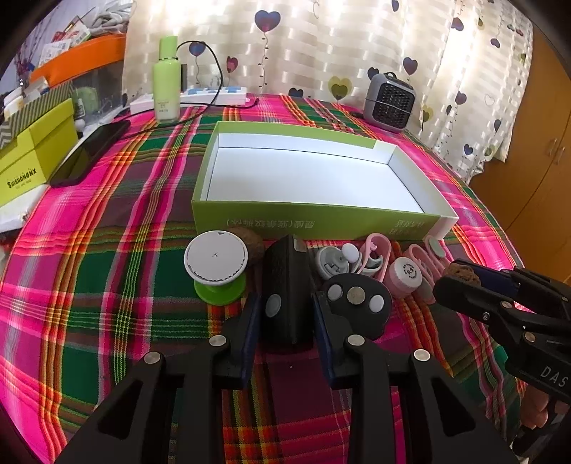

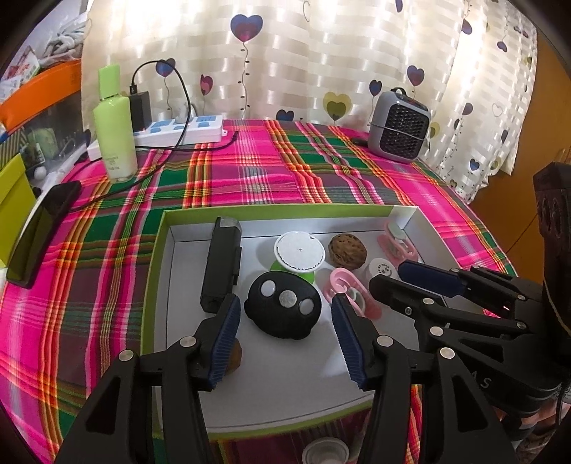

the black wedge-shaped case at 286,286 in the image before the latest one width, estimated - 2.8 centimetres.
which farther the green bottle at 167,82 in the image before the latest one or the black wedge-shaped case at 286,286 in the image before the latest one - The green bottle.
